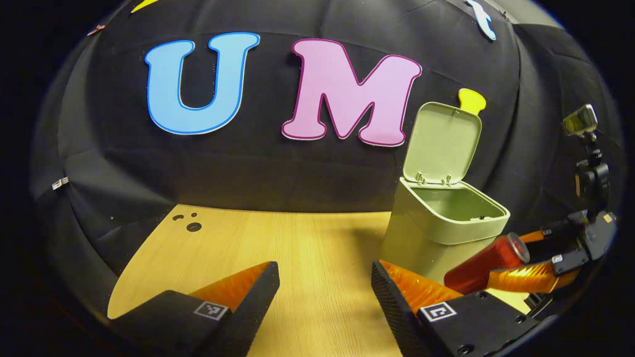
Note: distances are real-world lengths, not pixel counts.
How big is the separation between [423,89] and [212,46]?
1.913ft

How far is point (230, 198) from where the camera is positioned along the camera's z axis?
601mm

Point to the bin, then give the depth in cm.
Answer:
(444, 230), 24.2 cm

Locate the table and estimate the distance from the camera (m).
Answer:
[297, 245], 0.530 m

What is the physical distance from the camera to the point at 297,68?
0.409m

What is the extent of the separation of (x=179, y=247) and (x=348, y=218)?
1.839ft

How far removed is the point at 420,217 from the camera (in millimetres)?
293

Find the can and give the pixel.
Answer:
[487, 260]

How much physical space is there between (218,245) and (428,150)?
0.599 m

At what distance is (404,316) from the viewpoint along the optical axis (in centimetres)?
6.8

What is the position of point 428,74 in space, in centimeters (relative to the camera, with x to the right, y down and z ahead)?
(31.9, -34.2, 44.1)

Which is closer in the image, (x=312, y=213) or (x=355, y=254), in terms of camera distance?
(x=355, y=254)

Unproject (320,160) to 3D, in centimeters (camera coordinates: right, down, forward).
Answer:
(1.0, -5.9, 56.3)

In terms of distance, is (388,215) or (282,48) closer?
(282,48)

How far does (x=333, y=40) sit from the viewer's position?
1.236 ft

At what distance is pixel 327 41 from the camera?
37.7cm

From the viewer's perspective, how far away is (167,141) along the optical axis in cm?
44.8

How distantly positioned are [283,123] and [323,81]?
157 millimetres

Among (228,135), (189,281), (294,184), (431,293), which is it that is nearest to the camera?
(431,293)

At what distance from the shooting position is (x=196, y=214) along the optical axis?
1.964 feet
